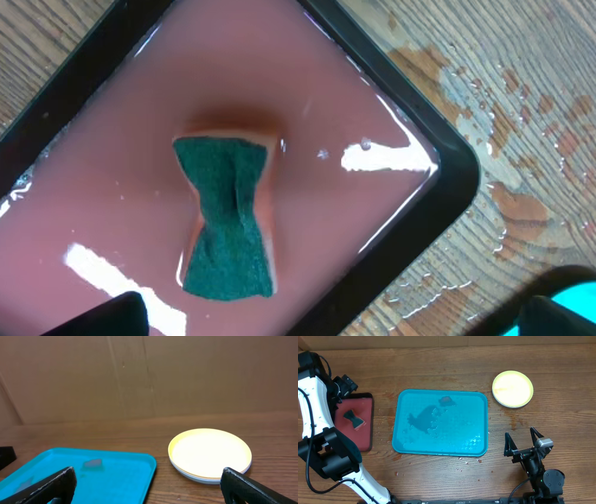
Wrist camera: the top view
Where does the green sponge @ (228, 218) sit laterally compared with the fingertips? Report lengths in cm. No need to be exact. Left 5 cm.
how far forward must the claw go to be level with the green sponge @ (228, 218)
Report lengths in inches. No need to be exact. 4 in.
